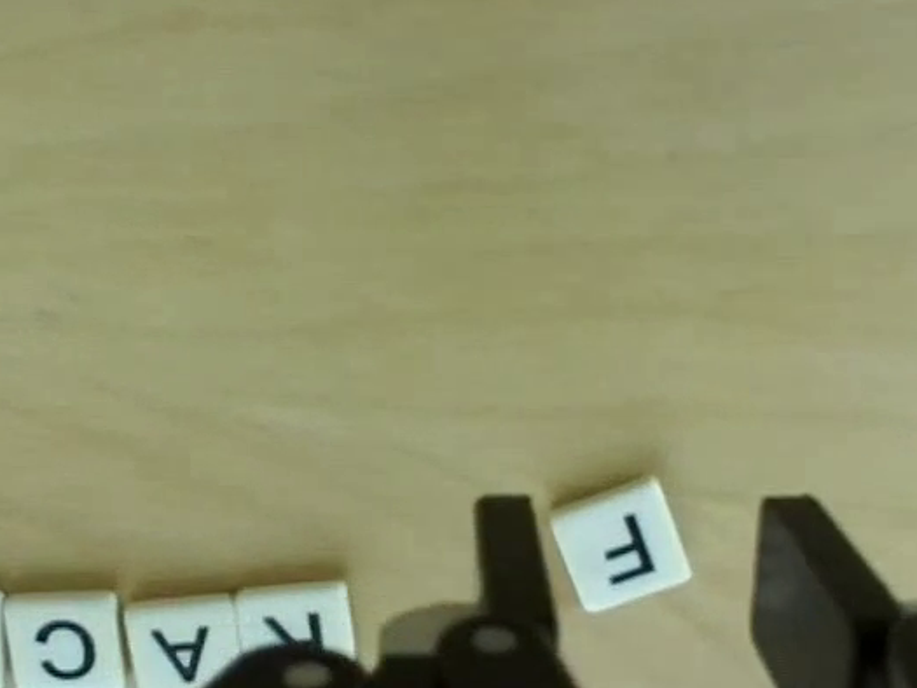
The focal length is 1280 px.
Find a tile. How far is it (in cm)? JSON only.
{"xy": [619, 543], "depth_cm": 21.0}
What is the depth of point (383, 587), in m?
0.219
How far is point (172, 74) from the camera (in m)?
0.189
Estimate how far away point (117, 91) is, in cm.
19.0
